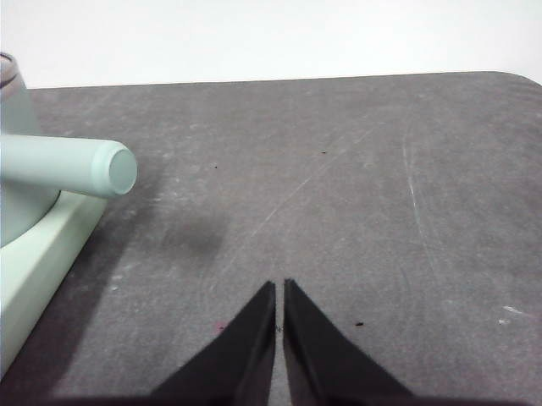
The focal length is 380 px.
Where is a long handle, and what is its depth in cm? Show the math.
Position in the image: (98, 168)
Edges: (66, 189), (69, 138)
Size in the image = √((69 - 66)² + (189 - 138)²) = 51 px
Actual size ≈ 2.8 cm
Distance from the camera = focal length × actual size / size in the image = 380 × 2.8 / 51 = 20.9 cm
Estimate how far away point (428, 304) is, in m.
0.263
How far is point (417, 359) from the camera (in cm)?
22.9
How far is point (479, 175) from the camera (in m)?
0.402
